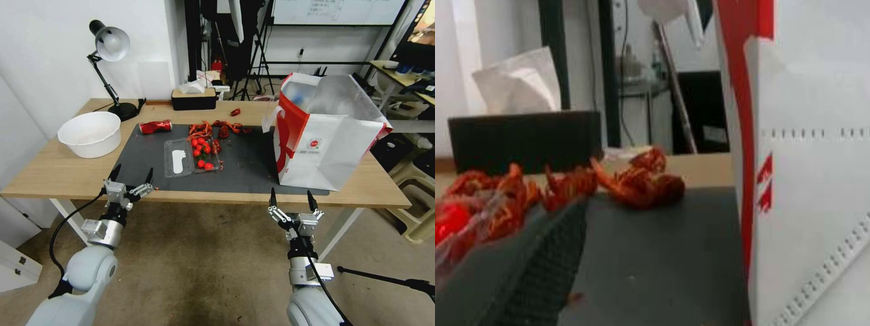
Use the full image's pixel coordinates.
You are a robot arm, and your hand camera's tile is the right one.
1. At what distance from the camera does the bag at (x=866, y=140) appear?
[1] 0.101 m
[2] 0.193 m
[2] 0.193 m
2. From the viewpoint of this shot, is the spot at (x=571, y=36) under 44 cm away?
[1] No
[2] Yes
[1] No
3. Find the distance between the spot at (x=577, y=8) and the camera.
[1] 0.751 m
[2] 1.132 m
[2] 1.132 m
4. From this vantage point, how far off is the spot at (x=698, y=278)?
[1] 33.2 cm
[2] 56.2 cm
[1] 33.2 cm
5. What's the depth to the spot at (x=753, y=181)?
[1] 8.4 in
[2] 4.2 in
[1] 8.4 in
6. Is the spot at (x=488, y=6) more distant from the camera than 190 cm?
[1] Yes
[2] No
[2] No
